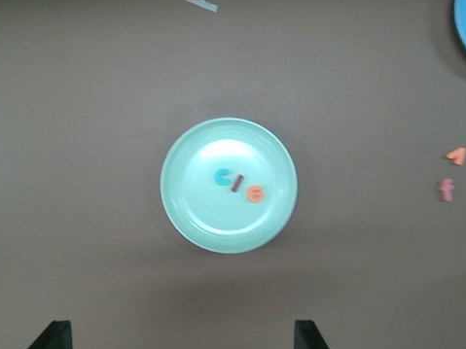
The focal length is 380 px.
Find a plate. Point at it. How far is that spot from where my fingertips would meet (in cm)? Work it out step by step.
Where the fingertips would meet: at (184, 328), depth ≈ 16.4 cm
Plate: at (228, 179), depth ≈ 56.3 cm
Forward = object depth − fingertip depth = 56.3 − 16.4 = 39.9 cm
Right of the fingertips ≈ 4.0 cm
Down from the fingertips ≈ -7.2 cm
Total distance = √(forward² + right² + down²) = √(39.9² + 4.0² + (-7.2)²) = 40.7 cm
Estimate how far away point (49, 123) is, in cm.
57.9
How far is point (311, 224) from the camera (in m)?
0.568
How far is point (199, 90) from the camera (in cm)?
56.4
